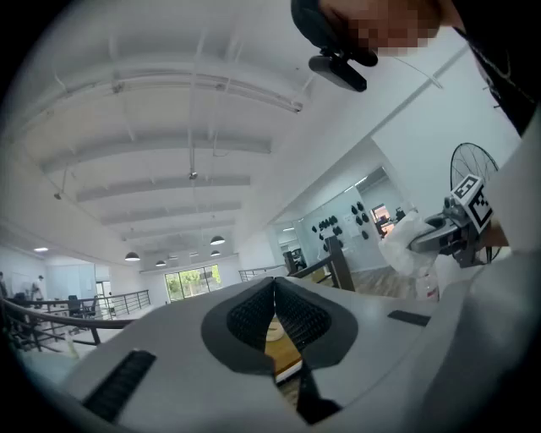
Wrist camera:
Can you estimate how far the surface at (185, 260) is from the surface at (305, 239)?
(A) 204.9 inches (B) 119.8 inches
(A) 204.9 inches

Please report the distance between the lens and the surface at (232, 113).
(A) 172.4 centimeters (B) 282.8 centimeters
(A) 172.4 centimeters

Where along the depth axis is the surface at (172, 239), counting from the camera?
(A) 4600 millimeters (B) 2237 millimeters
(A) 4600 millimeters

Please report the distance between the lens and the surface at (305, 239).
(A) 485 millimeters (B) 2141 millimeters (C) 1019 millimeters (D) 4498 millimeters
(D) 4498 millimeters

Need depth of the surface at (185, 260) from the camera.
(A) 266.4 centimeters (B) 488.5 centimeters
(B) 488.5 centimeters

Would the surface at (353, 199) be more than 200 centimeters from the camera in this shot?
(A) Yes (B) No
(A) Yes

